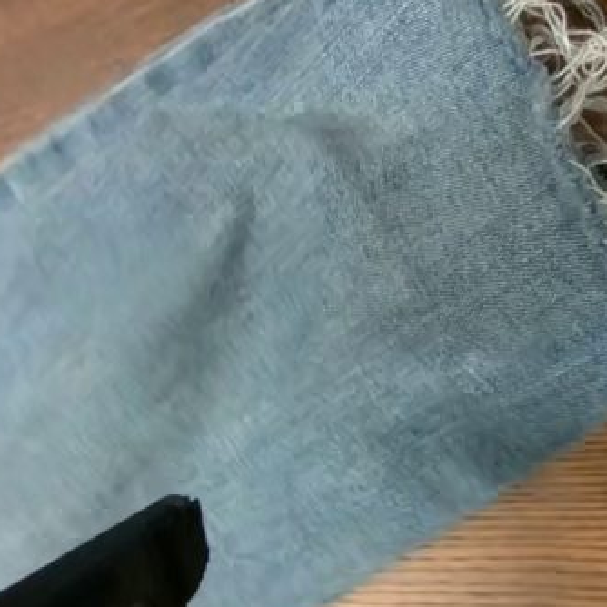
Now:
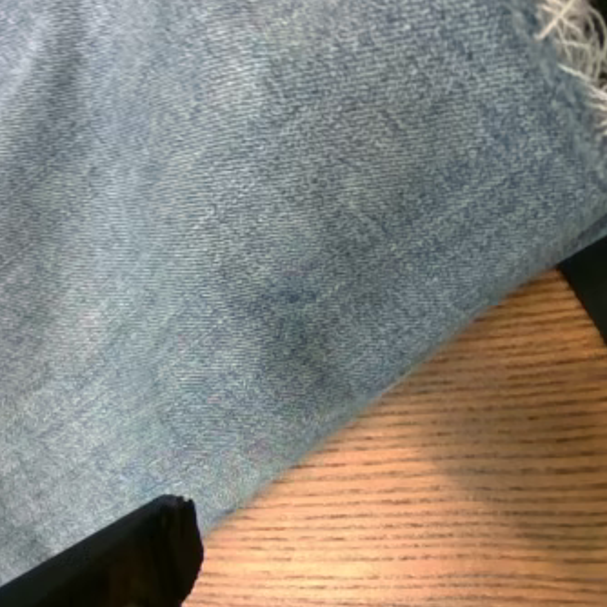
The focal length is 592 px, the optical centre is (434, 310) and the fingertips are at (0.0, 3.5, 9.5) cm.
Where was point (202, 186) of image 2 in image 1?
[353, 348]
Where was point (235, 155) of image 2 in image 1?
[383, 330]
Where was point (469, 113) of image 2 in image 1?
[567, 317]
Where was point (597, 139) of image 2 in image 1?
out of view
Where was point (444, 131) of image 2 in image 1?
[547, 327]
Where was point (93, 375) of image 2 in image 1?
[232, 475]
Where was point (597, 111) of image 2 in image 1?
out of view
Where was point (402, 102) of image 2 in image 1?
[518, 307]
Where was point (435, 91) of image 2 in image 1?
[543, 301]
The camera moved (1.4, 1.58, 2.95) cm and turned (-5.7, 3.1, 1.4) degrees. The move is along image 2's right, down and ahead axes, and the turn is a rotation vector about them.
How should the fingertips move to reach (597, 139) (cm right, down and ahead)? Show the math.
Same point in image 1: out of view, so can't triangulate
Depth by eye ~ 9.3 cm
Right of the camera = (x - centre x) * depth / focal length = (597 - 434) * 9.3 / 592 = 2.6 cm
Down from the camera = (y - centre y) * depth / focal length = (139 - 310) * 9.3 / 592 = -2.7 cm
Offset = (right, down, depth) - fingertips = (2.6, -2.7, 9.3) - (0.0, 3.5, 9.5) = (2.6, -6.2, -0.2) cm
Is that point where the fingertips would close? no
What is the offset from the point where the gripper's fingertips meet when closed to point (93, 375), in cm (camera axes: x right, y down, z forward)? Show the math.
Same point in image 1: (232, 475)
Lens distortion: small
Without the rotation = (232, 475) rotated by (5.7, -3.1, -1.4) degrees = (204, 421)
Shift in x = 204 - 93 = 111 px
Pixels from centre = 204 - 434 = -230 px
Depth = (focal length * move right - pixels from centre * move ahead) / shift = (592 * 1.4 - (-230) * 2.95) / 111 = (828.8 - (-678.5)) / 111 = 1507.3 / 111 = 13.6 cm
Right of the camera = (x - centre x) * depth / focal length = (93 - 434) * 13.6 / 592 = -7.8 cm
Down from the camera = (y - centre y) * depth / focal length = (375 - 310) * 13.6 / 592 = 1.5 cm
Offset = (right, down, depth) - fingertips = (-7.8, 1.5, 13.6) - (0.0, 3.5, 9.5) = (-7.8, -2.0, 4.1) cm
Is that point where the fingertips would close? no
